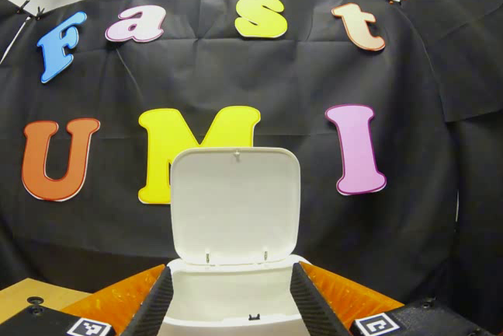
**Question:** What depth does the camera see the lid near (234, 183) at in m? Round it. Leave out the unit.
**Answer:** 0.31

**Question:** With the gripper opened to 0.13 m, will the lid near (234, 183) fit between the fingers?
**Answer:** no

